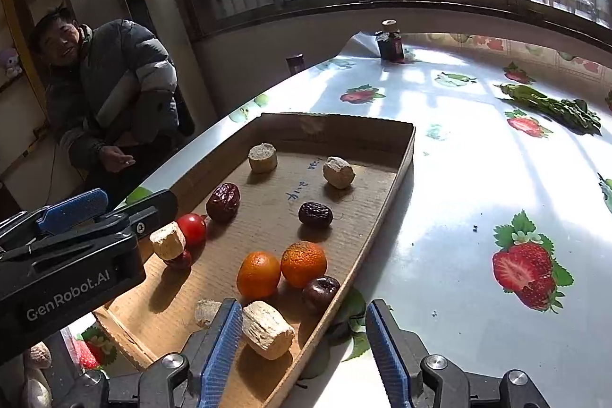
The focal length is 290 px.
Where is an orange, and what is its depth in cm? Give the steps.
Position in the image: (302, 264)
Endpoints: (283, 274), (323, 250)
Apparent span = √((323 - 283)² + (274 - 250)²) = 47 px
Actual span ≈ 3.1 cm
Depth = focal length × actual span / apparent span = 290 × 3.1 / 47 = 19.1 cm
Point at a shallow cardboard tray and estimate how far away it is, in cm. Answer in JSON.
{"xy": [150, 321], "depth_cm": 20.6}
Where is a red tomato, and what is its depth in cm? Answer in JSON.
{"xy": [192, 224], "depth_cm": 24.1}
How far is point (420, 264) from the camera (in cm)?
19.6
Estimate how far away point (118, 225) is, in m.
0.100
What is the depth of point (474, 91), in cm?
38.4
